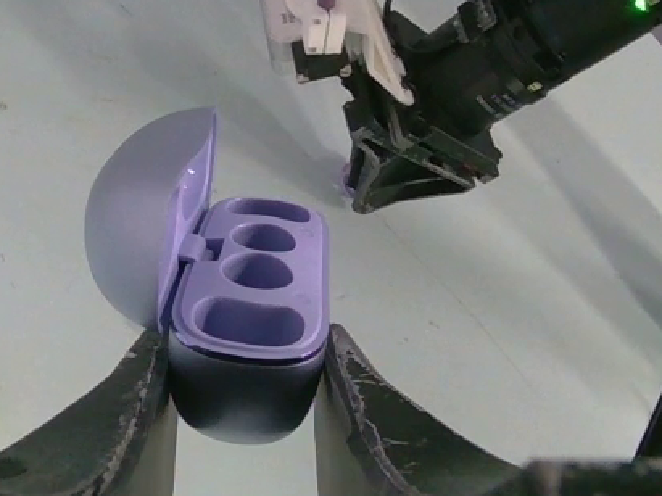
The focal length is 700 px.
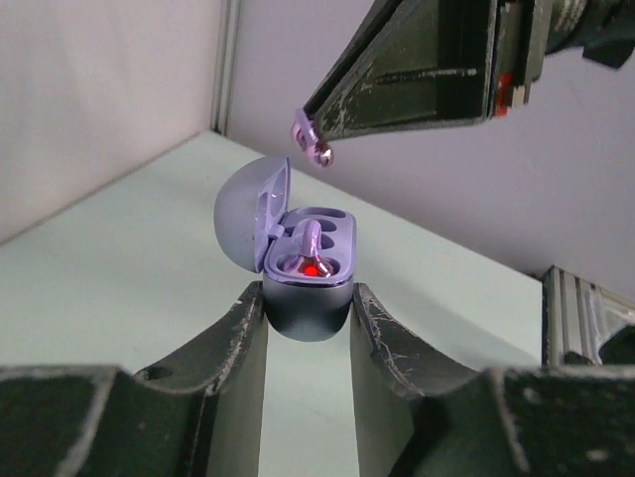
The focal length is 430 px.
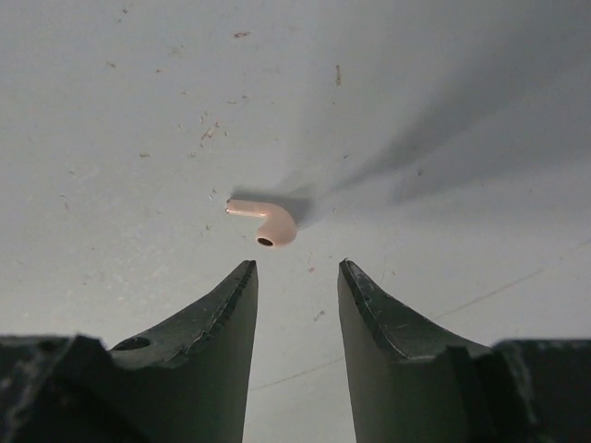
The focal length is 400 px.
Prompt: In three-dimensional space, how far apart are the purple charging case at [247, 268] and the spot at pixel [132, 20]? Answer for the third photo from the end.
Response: 344 mm

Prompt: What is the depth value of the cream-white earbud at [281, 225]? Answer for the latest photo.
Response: 165 mm

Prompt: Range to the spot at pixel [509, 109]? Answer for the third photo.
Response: 145 mm

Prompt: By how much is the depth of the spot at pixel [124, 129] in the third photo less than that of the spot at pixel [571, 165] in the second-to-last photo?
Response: 537 mm

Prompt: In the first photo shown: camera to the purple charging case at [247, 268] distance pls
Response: 127 mm

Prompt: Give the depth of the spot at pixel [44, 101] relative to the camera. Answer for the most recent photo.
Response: 157 mm

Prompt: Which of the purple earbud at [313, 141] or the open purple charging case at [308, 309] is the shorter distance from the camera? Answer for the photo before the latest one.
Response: the open purple charging case

